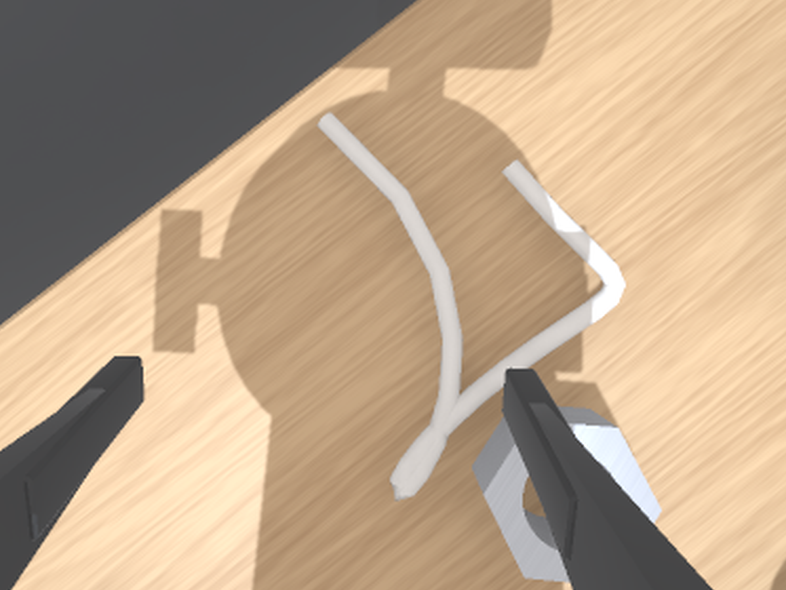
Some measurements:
### How far forward, along the gripper's axis, is the surface at (449,426) from the tips of the jaws? [centimeters] Digits only.
2.2

### In image space from the wrist cam, does the gripper go up or down toward the nut at (511,477)?
down

### Figure out the distance from the fingertips to the surface at (304,510). [centimeters] Digits only.
5.6

### Should the arm shift up or down, in the image from its camera, to be aimed at the surface at (449,426)?
down

